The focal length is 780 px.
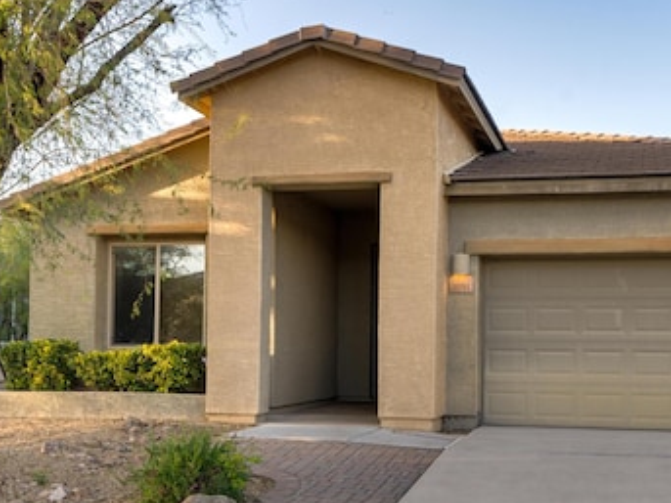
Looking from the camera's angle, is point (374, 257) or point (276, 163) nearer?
point (276, 163)

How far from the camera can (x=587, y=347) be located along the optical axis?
9.81m

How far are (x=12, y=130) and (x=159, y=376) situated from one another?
5.77 metres

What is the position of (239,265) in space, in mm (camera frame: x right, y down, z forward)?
(-1230, 191, 10344)

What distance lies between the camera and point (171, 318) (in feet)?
40.7

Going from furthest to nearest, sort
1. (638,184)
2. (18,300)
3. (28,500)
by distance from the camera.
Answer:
(18,300) > (638,184) > (28,500)

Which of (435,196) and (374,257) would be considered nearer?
(435,196)

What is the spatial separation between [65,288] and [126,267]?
3.19 feet

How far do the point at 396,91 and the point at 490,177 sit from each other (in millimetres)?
1619

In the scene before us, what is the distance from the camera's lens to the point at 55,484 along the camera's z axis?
6605 mm

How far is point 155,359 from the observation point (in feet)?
37.1

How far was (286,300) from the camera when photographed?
11337 mm

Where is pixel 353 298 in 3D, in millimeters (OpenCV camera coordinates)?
(315, 813, 13398)

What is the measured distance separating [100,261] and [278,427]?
469 centimetres

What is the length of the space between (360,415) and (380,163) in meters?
3.50

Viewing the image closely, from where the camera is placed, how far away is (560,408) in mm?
9841

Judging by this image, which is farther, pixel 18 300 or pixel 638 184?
pixel 18 300

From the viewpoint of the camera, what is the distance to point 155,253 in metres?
12.7

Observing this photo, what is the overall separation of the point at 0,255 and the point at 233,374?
4085mm

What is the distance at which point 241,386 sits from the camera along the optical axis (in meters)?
10.2

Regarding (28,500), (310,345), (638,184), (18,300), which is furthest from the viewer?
(18,300)

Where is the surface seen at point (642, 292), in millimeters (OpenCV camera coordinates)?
(3941, 520, 9691)

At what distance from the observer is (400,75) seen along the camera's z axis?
32.8ft
